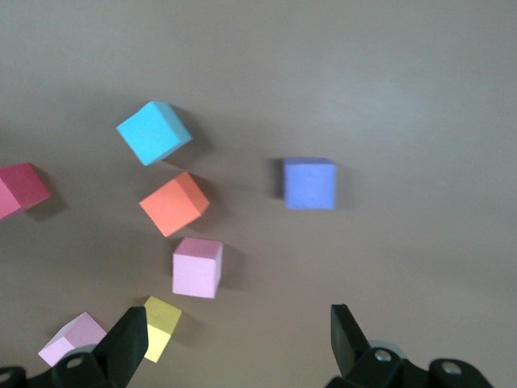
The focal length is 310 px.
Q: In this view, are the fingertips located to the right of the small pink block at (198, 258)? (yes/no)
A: yes
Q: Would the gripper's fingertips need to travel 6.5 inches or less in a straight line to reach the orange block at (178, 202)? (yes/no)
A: no
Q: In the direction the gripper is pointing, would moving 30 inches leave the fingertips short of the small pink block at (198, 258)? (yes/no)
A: no
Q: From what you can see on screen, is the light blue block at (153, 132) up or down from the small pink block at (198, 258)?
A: up
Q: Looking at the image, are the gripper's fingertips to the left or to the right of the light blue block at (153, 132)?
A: right
